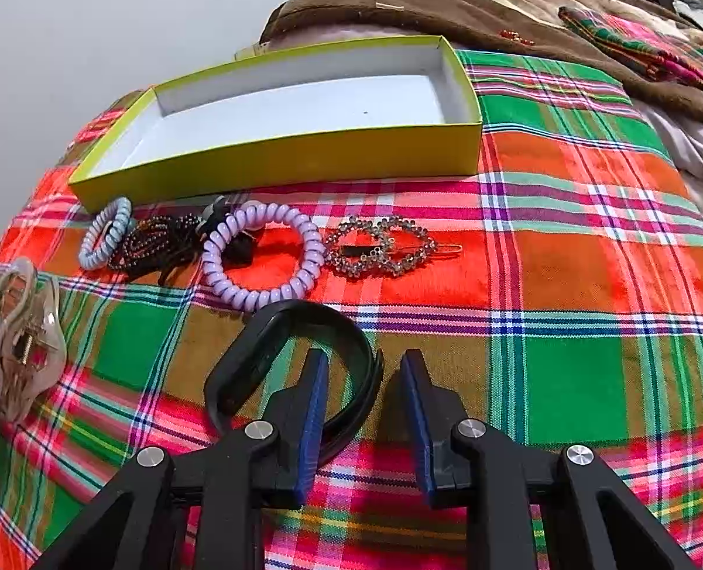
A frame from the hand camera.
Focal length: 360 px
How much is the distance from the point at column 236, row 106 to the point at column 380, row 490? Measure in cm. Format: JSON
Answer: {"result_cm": 29.4}
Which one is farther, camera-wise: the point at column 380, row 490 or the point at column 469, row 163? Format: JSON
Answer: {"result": "point at column 469, row 163"}
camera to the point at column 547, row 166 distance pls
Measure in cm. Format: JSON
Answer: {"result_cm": 17.5}
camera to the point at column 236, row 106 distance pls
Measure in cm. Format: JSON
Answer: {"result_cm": 26.9}
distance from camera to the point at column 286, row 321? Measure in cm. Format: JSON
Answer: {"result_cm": 13.6}
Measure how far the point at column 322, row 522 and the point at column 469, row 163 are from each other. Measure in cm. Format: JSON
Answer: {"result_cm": 17.3}
